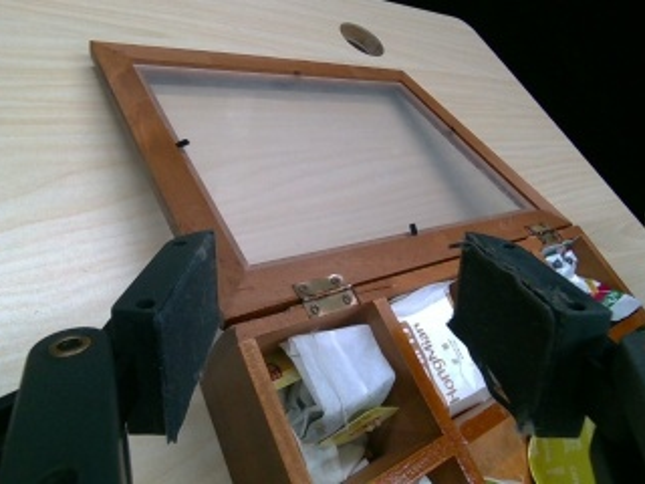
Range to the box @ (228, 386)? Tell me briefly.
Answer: 0.155 m or so.
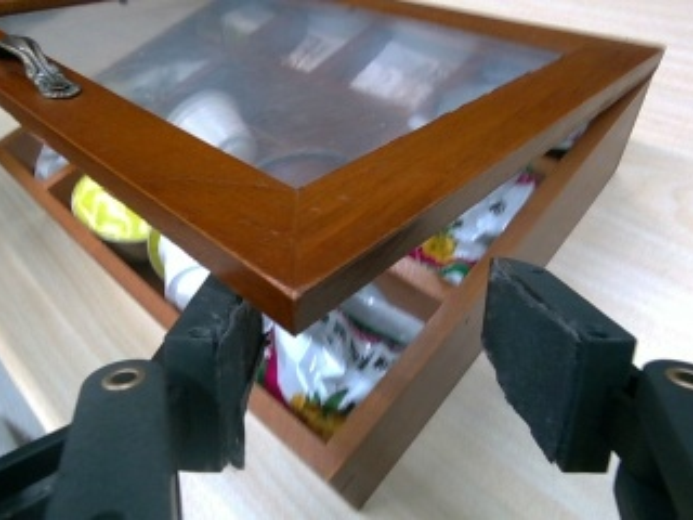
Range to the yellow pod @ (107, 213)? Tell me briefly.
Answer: 0.212 m or so.
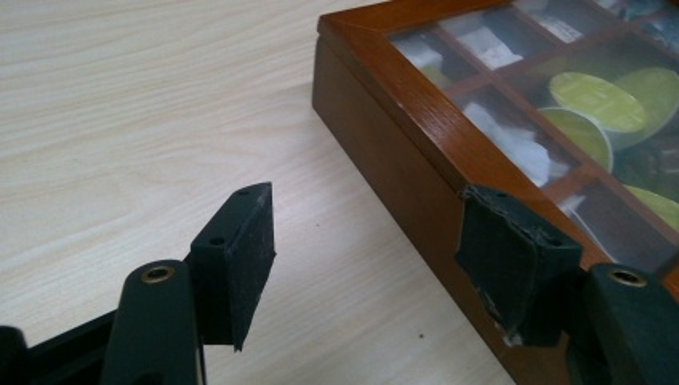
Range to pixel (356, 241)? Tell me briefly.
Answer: 0.174 m or so.
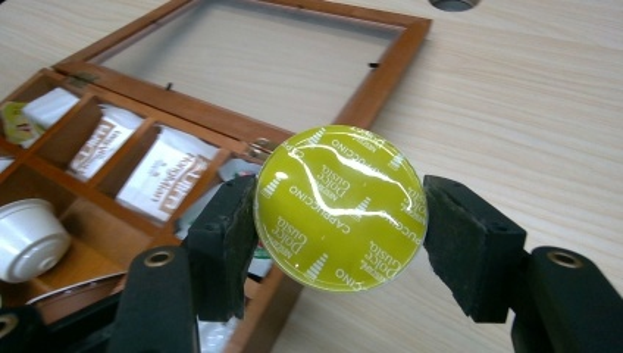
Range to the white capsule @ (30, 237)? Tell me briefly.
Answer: 0.192 m or so.
